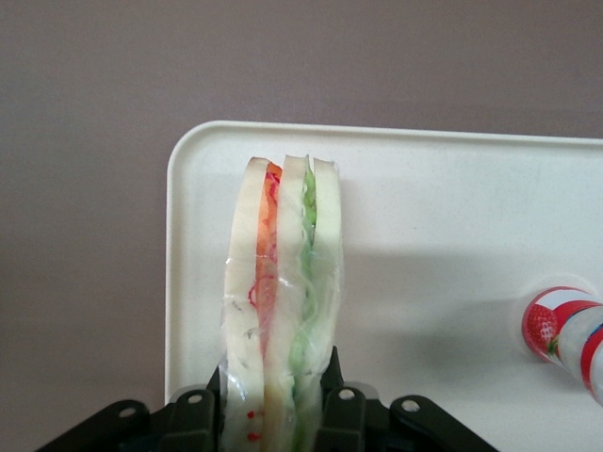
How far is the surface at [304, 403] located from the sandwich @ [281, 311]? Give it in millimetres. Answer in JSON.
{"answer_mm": 34}

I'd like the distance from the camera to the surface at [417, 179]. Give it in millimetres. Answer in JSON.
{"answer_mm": 230}

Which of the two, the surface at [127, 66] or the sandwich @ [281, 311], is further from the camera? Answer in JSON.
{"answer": "surface at [127, 66]"}

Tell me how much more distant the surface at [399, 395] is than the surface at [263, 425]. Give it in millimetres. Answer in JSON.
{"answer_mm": 122}

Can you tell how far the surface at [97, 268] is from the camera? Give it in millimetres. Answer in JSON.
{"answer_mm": 245}

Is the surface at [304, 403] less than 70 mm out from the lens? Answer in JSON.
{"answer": false}

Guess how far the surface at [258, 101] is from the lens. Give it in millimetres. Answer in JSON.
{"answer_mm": 231}

